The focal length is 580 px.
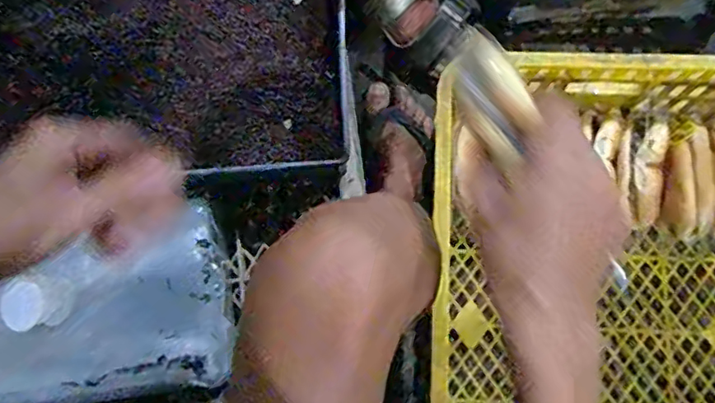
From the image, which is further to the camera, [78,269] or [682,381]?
[682,381]

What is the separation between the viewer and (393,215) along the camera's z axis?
1.206 feet

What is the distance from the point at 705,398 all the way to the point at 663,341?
8.0cm

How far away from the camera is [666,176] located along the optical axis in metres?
0.706

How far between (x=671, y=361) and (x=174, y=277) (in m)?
0.605

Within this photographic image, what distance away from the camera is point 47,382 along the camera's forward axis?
1.579 ft

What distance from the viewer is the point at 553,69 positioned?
66.0 cm

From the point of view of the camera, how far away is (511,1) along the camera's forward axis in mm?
714

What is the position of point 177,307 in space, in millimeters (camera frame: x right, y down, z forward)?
(-150, 89, 488)

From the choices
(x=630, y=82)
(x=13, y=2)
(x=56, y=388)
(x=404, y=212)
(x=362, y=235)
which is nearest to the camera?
(x=362, y=235)

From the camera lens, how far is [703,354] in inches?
28.17

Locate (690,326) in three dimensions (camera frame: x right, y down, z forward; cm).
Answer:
(41.8, 15.7, 72.3)

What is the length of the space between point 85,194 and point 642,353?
0.683 m

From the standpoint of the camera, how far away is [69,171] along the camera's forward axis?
0.293m

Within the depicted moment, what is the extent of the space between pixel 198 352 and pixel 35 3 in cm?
39.8

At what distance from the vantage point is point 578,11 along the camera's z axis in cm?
74.0

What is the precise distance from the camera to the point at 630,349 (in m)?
0.724

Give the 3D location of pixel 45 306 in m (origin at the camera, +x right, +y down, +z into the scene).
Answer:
(-0.259, 0.087, 0.486)

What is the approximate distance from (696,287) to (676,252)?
0.050m

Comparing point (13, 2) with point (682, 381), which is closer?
point (13, 2)

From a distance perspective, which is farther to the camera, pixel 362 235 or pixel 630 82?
pixel 630 82

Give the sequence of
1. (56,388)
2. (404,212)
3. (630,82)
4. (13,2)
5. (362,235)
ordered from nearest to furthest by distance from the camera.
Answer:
(362,235) → (404,212) → (56,388) → (13,2) → (630,82)

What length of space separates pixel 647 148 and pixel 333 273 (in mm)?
512
